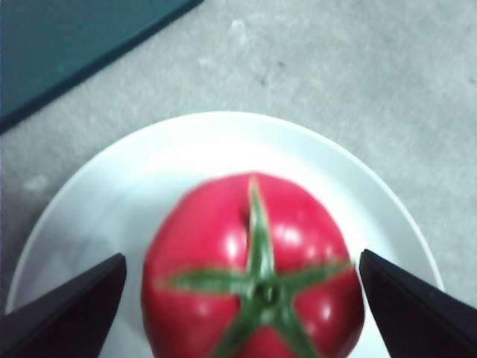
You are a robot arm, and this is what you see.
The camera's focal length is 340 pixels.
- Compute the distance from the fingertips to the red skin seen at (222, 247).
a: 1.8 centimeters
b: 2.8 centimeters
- b
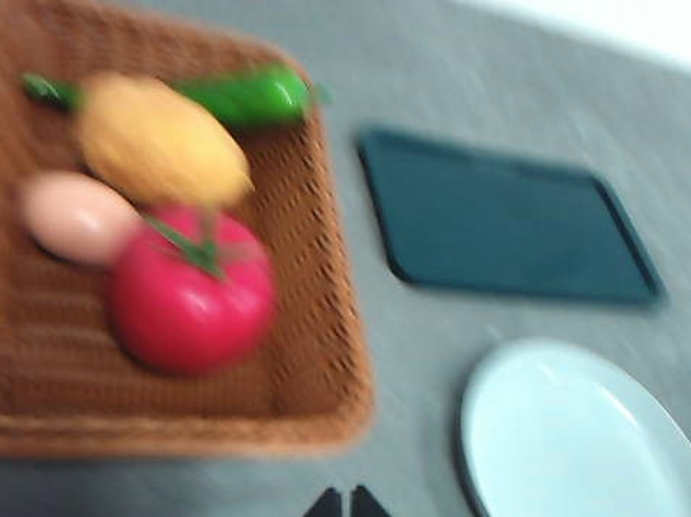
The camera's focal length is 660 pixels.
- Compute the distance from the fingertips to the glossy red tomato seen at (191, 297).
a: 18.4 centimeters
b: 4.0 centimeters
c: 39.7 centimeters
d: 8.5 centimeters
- a
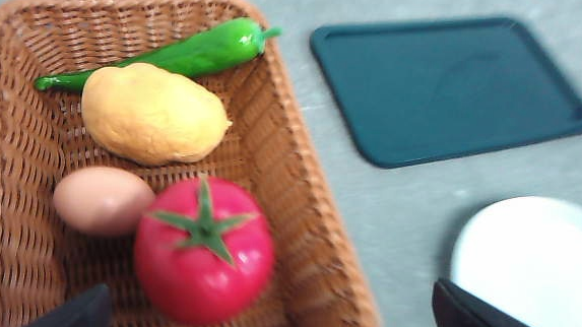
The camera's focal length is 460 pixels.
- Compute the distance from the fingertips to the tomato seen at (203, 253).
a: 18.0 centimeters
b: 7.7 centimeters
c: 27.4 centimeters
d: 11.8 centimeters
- d
